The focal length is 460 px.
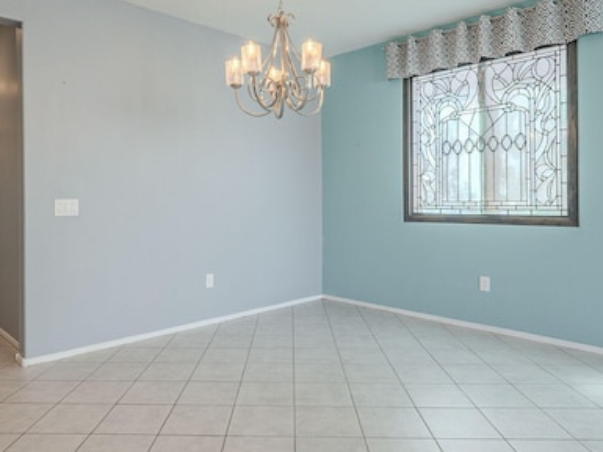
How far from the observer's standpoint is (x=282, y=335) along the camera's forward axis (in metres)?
3.94

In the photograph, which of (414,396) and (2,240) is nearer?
(414,396)

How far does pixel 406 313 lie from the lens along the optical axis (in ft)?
15.1

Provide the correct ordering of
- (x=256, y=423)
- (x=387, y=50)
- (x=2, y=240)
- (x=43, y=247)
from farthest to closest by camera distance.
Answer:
(x=387, y=50) → (x=2, y=240) → (x=43, y=247) → (x=256, y=423)

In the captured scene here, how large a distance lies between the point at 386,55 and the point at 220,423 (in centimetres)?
369

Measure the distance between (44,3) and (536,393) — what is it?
409cm

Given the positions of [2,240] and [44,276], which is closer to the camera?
[44,276]

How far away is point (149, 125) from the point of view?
3722 mm

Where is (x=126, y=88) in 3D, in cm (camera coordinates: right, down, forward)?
(-141, -111, 356)

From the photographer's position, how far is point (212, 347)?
3.61 meters

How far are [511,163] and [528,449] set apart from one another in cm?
241

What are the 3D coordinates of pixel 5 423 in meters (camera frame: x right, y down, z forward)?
(-1.53, 1.01, 2.35)

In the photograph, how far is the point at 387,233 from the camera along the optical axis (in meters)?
4.68

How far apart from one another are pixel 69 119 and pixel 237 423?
94.9 inches

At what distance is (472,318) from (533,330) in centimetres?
49

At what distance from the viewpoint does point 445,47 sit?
412 cm

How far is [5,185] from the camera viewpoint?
3.60 meters

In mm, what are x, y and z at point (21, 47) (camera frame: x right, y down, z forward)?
(-1941, -1237, 3013)

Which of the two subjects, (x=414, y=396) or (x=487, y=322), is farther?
(x=487, y=322)

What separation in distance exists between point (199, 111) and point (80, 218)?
1.41 meters

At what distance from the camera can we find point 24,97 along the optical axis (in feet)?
9.92

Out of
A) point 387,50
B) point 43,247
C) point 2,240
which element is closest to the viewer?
point 43,247

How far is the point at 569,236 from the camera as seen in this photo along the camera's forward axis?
11.9ft
